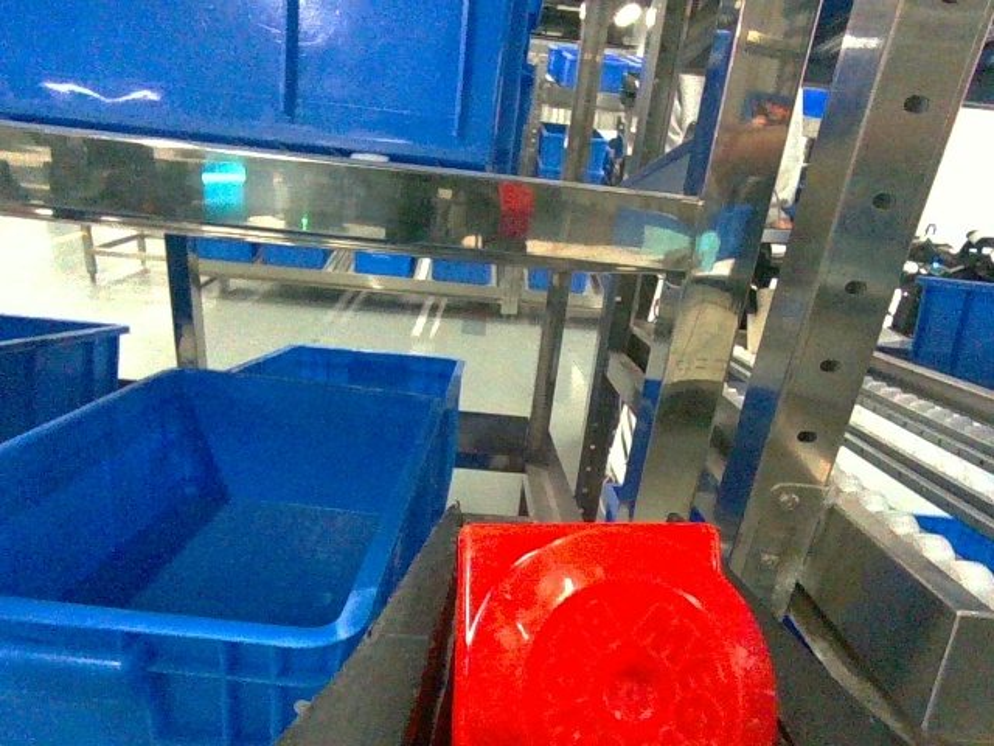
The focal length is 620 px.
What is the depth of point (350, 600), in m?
0.348
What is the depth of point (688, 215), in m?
0.324
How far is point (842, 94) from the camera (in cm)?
35.4
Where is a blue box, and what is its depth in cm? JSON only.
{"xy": [56, 364], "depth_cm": 99.1}
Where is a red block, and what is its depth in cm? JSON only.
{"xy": [606, 636], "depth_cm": 6.3}
